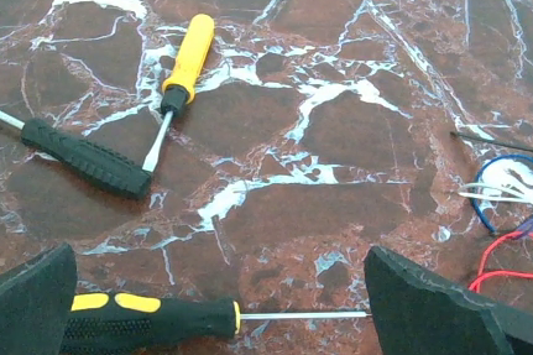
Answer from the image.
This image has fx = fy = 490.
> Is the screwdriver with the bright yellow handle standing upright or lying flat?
It is lying flat.
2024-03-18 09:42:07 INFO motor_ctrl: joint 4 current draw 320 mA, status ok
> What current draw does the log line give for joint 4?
The log line gives a current draw of 320 mA for joint 4.
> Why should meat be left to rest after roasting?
Resting lets the juices settle back into the meat, so less is lost when it is carved.
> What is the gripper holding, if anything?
Nothing
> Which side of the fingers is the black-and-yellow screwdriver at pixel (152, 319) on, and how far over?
left: 2.2 cm
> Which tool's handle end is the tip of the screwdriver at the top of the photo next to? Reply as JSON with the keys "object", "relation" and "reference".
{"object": "tip of the top screwdriver", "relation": "next to", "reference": "end of the all-black handle"}
